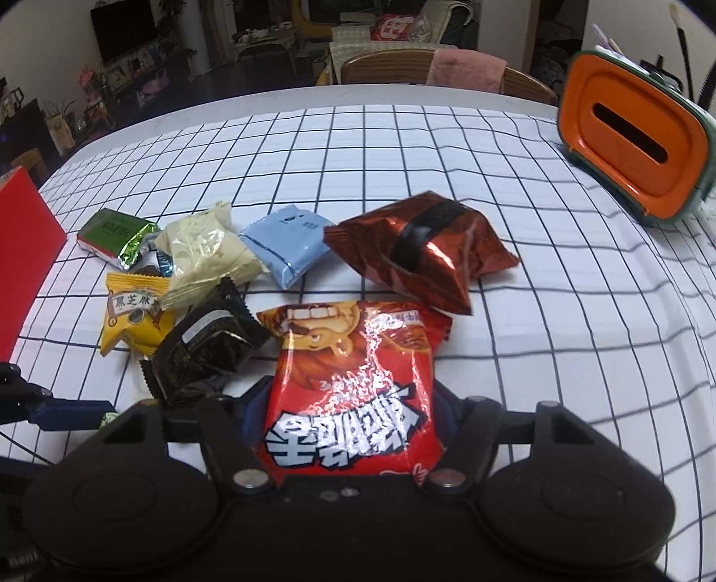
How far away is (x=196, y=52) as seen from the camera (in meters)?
3.077

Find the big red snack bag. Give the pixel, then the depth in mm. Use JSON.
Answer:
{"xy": [353, 384], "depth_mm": 125}

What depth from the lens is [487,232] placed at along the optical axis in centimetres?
16.9

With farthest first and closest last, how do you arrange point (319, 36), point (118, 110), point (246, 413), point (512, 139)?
point (319, 36), point (118, 110), point (512, 139), point (246, 413)

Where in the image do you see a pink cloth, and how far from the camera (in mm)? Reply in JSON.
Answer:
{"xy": [465, 74], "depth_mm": 523}

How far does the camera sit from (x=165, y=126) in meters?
0.428

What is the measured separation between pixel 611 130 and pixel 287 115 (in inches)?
15.37

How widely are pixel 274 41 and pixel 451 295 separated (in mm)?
3393

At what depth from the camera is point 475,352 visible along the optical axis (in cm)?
17.9

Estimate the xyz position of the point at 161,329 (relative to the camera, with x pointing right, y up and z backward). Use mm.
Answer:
(-111, -14, -173)

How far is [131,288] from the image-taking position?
6.92 inches

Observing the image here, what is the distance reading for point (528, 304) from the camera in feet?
0.640

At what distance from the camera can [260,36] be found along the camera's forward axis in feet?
7.889

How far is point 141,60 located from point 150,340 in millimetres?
4246

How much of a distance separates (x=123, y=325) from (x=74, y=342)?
0.302 feet

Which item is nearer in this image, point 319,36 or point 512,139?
point 512,139

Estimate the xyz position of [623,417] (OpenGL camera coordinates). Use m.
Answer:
(0.166, -0.068, -0.144)

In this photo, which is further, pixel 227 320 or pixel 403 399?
pixel 227 320

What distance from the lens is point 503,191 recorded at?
266mm
